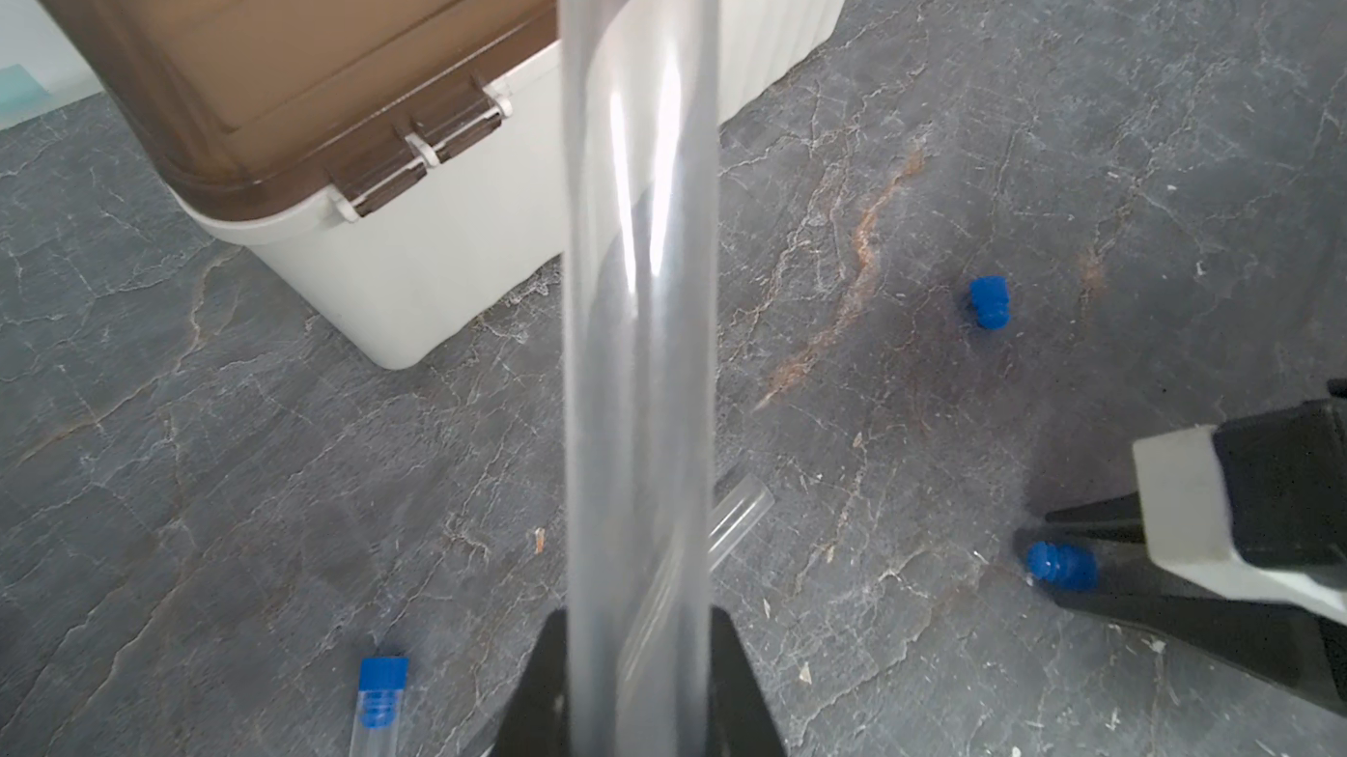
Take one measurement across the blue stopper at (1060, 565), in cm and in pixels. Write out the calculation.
Actual size ≈ 2.8 cm
Edge pixels: (1025, 560), (1097, 572)
Size in the image = √((1097 − 1025)² + (572 − 560)²) = 73 px
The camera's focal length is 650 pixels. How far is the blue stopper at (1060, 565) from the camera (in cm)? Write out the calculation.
Distance from the camera = focal length × actual size / size in the image = 650 × 2.8 / 73 = 24.9 cm
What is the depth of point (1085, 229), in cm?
33.6
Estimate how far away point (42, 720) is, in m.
0.23
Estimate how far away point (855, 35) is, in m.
0.40
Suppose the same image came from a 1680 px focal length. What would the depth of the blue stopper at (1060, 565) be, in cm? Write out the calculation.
Distance from the camera = focal length × actual size / size in the image = 1680 × 2.8 / 73 = 64.4 cm
